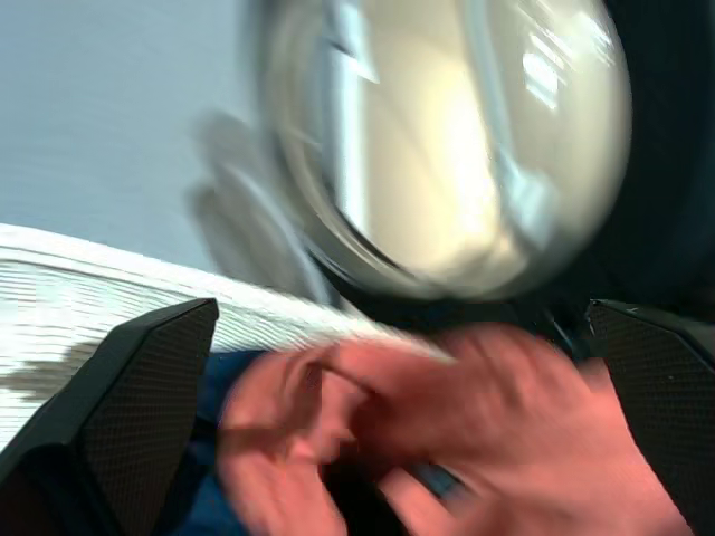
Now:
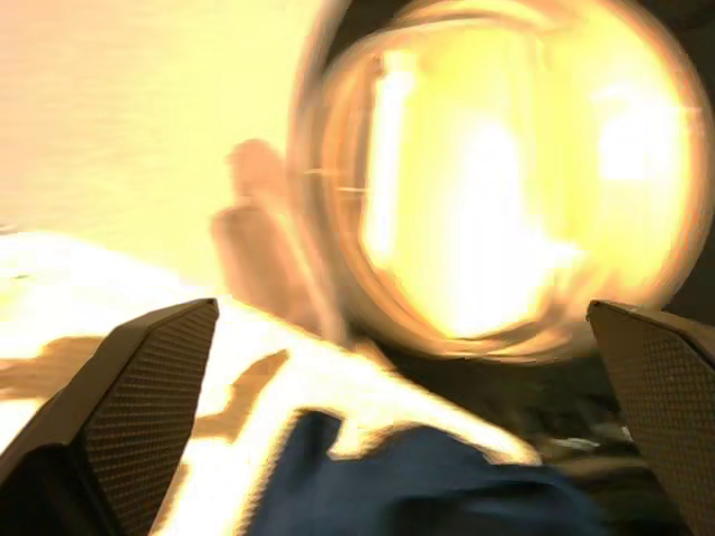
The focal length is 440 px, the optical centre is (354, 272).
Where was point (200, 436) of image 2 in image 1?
hidden
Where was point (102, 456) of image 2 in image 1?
on the gripper
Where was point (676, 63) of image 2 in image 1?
out of view
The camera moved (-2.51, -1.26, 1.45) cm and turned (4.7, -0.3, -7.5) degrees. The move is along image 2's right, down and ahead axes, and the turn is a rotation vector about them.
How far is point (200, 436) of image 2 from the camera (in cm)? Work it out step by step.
Match in image 1: hidden, so can't triangulate
Estimated depth ~ 29.1 cm
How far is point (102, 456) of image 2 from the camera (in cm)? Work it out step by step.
Match in image 1: it moves with the camera, so can't triangulate
Estimated depth ~ 6.4 cm
